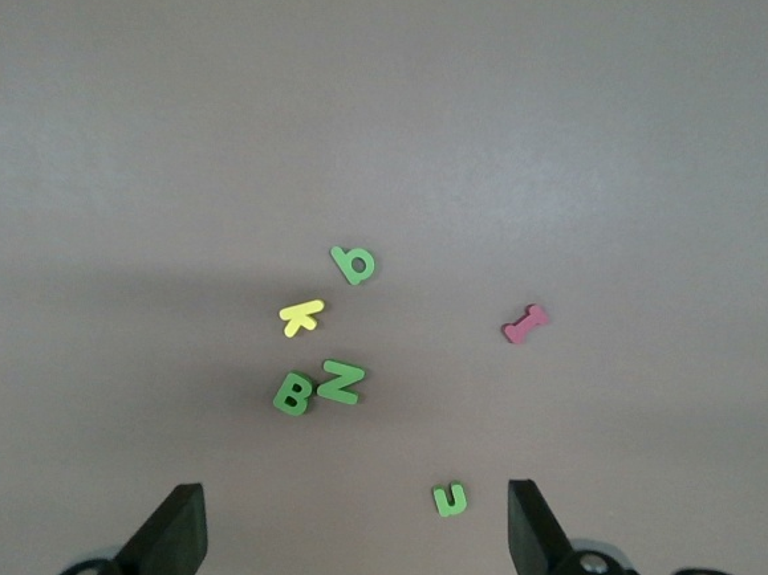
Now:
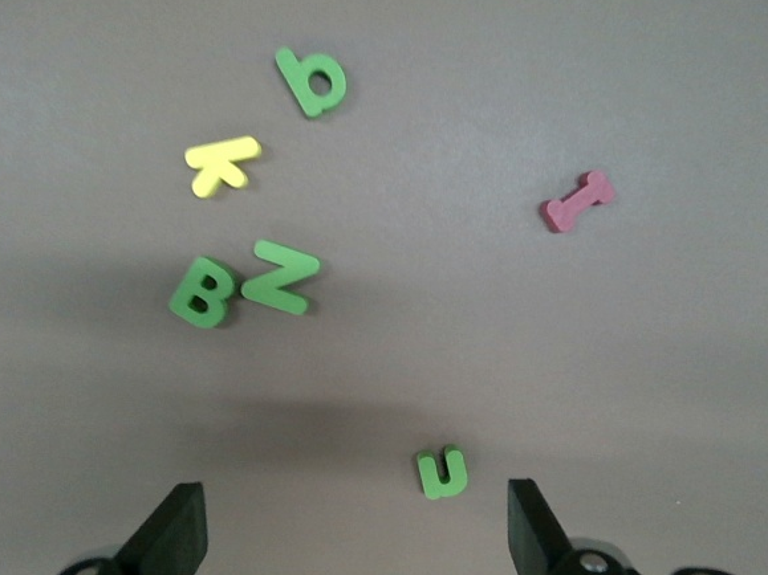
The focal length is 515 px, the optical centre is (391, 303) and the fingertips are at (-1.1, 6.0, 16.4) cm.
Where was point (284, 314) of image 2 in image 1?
[344, 404]
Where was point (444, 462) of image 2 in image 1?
[450, 492]
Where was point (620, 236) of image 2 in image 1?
[556, 342]
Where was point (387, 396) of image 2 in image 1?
[411, 451]
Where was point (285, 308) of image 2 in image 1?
[344, 400]
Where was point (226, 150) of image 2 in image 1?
[304, 308]
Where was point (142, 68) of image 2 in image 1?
[249, 263]
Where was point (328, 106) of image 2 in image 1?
[364, 278]
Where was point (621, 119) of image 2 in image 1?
[550, 271]
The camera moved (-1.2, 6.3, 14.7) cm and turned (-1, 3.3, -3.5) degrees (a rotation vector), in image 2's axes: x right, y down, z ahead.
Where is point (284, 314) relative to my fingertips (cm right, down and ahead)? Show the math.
In image 1: (344, 404)
Lens distortion: small
Corrected for the turn = (344, 404) rotated by (1, -3.3, 3.5) degrees = (308, 391)
Disparity in y = 391 − 314 = 77 px
Pixels from centre = 391 − 303 = 88 px
Depth = (focal length × move down − pixels from centre × move ahead) ÷ disparity = (515 × 6.3 − 88 × 14.7) ÷ 77 = (3244.5 − 1293.6) ÷ 77 = 1950.9 ÷ 77 = 25.3 cm
Right of the camera = (x − centre x) × depth ÷ focal length = (284 − 391) × 25.3 ÷ 515 = -5.3 cm
Down from the camera = (y − centre y) × depth ÷ focal length = (314 − 303) × 25.3 ÷ 515 = 0.5 cm
From the fingertips = (right, down, depth) − fingertips = (-5.3, 0.5, 25.3) − (-1.1, 6.0, 16.4) = (-4.2, -5.5, 8.9) cm
Between the fingers? no
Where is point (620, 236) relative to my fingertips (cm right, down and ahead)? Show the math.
In image 1: (556, 342)
Lens distortion: small
Corrected for the turn = (556, 342) rotated by (1, -3.3, 3.5) degrees = (521, 341)
Disparity in y = 341 − 236 = 105 px
Pixels from centre = 341 − 303 = 38 px
Depth = (focal length × move down − pixels from centre × move ahead) ÷ disparity = (515 × 6.3 − 38 × 14.7) ÷ 105 = (3244.5 − 558.6) ÷ 105 = 2685.9 ÷ 105 = 25.6 cm
Right of the camera = (x − centre x) × depth ÷ focal length = (620 − 391) × 25.6 ÷ 515 = 11.4 cm
Down from the camera = (y − centre y) × depth ÷ focal length = (236 − 303) × 25.6 ÷ 515 = -3.3 cm
From the fingertips = (right, down, depth) − fingertips = (11.4, -3.3, 25.6) − (-1.1, 6.0, 16.4) = (12.5, -9.3, 9.2) cm
Between the fingers? no
